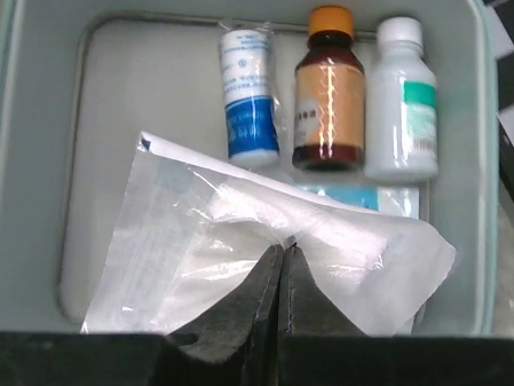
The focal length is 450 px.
What's the actual width across the white bottle seen at (402, 85)? Use a full sentence. To fit around the white bottle seen at (402, 85), the fingers should spread 1.6 in.
Range to the orange cap? Use a full sentence. The orange cap has a depth from the camera of 11.0 in.
What is the distance between the white plastic-wrapped pouch seen at (198, 219) and the white bottle seen at (402, 85), measured point to point? Use a full sentence. The white plastic-wrapped pouch seen at (198, 219) and the white bottle seen at (402, 85) sit about 6.8 in from each other.
